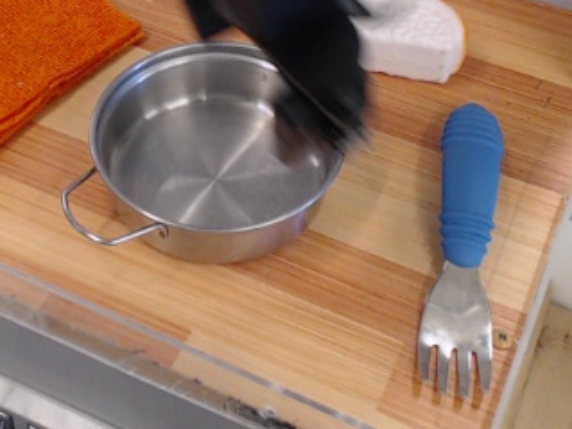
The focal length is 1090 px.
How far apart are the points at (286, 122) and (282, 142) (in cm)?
2.5
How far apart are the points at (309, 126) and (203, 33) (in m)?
0.081
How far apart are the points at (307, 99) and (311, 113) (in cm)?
0.5
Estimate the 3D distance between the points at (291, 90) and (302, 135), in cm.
1.4
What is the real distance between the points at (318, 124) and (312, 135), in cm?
0.6
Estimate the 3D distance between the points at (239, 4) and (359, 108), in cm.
4.5
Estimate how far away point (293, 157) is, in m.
0.346
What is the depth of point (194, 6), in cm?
36.9
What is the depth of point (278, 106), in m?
0.321
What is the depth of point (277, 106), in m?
0.323
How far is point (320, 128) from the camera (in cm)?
32.5
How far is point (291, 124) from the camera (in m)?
0.318
